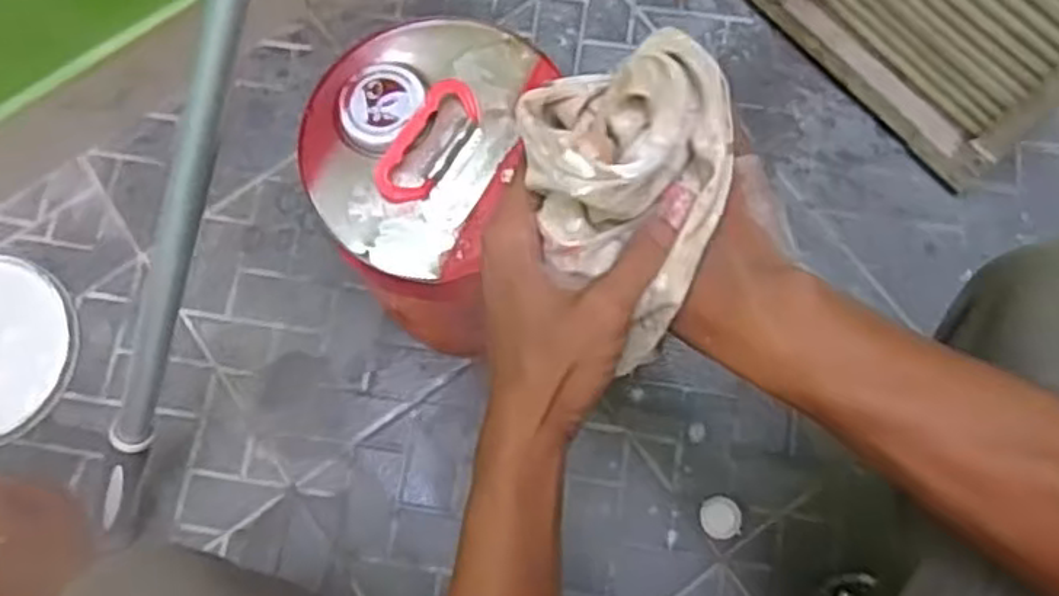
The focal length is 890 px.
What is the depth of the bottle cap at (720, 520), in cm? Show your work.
Endpoints: (720, 494), (720, 540)
Actual span ≈ 3.7 cm
Span in the image = 540 - 494 = 46 px
Distance = focal length × actual span / span in the image = 890 × 3.7 / 46 = 71.6 cm
